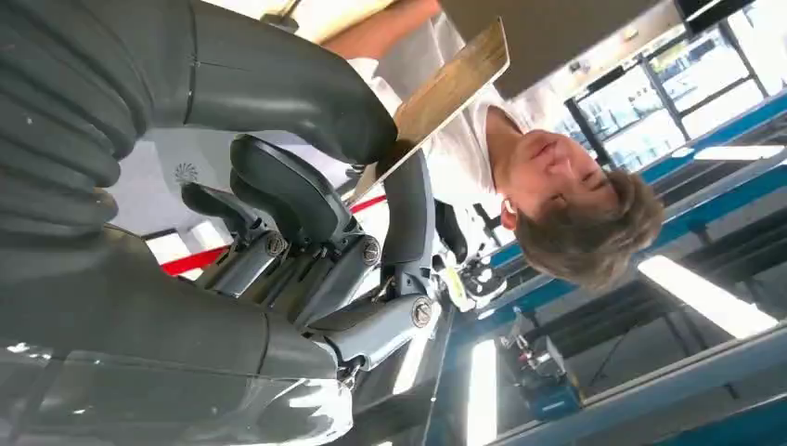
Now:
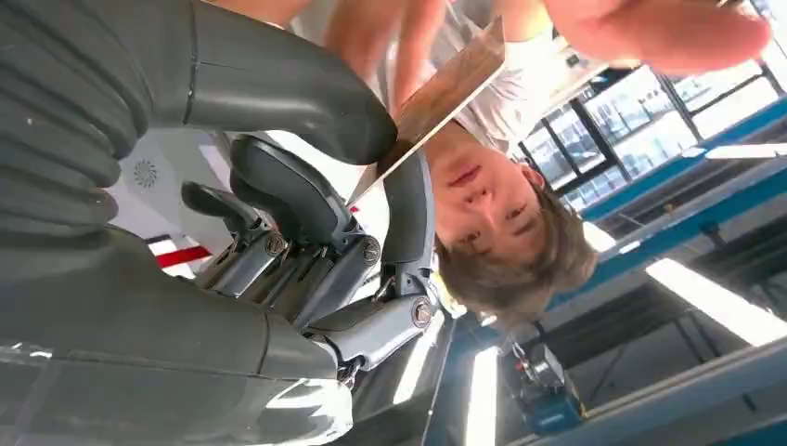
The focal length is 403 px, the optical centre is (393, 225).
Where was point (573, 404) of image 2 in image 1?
[573, 392]
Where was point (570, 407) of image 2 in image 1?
[570, 394]
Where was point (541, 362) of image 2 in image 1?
[543, 353]
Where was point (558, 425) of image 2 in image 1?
[559, 410]
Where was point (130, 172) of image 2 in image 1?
[170, 174]
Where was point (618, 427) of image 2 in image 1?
[614, 413]
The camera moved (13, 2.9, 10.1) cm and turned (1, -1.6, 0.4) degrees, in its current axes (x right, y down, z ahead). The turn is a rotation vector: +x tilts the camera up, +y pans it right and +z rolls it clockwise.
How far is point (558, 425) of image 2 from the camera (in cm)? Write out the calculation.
Match in image 1: (559, 410)
Lens distortion: small
Without the rotation = (559, 410) rotated by (-1, 1.6, -0.4) degrees = (575, 420)
Parallax in x = 575 - 558 = 17 px
Pixels from centre = 575 - 393 = 182 px
Depth = (focal length * move right - pixels from centre * move ahead) / parallax = (403 * 13 - 182 * 10.1) / 17 = (5239 - 1838.2) / 17 = 3400.8 / 17 = 200.0 cm
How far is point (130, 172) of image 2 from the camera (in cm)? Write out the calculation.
Match in image 1: (170, 174)
Lens distortion: small
Without the rotation = (170, 174) rotated by (-1, 1.6, -0.4) degrees = (185, 183)
Parallax in x = 185 - 130 = 55 px
Pixels from centre = 185 - 393 = -208 px
Depth = (focal length * move right - pixels from centre * move ahead) / parallax = (403 * 13 - (-208) * 10.1) / 55 = (5239 - (-2100.8)) / 55 = 7339.8 / 55 = 133.5 cm
